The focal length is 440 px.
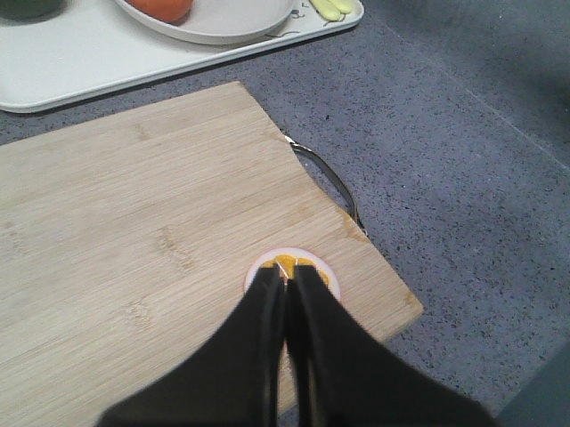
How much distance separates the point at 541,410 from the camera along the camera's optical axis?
10.19 inches

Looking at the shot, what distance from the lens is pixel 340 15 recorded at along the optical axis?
1.594 ft

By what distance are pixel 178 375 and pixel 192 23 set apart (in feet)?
1.41

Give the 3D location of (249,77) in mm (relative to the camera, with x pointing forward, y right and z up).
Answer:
(408, -33, 108)

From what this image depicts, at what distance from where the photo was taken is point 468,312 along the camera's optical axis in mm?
291

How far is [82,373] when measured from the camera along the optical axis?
223 mm

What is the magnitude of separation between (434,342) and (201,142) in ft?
0.69

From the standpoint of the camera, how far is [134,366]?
0.748 ft

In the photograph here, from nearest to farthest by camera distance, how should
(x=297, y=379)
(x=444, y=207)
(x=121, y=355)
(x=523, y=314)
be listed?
(x=297, y=379) → (x=121, y=355) → (x=523, y=314) → (x=444, y=207)

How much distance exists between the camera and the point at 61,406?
0.699 ft

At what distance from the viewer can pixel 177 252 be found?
10.68 inches

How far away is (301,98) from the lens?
0.40 meters

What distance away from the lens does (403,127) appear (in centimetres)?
39.4

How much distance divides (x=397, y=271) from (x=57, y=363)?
0.21 metres

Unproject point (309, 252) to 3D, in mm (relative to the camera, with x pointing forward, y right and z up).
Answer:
(280, 15, -38)

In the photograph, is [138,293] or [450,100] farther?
[450,100]

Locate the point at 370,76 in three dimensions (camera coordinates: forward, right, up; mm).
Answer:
(435, 85, 117)

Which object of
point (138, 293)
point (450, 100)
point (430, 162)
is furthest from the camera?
point (450, 100)

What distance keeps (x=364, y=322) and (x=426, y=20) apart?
395 millimetres

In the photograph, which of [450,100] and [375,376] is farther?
[450,100]

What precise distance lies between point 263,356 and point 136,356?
0.18 m

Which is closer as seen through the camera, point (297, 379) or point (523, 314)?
point (297, 379)

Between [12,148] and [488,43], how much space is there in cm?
48.3
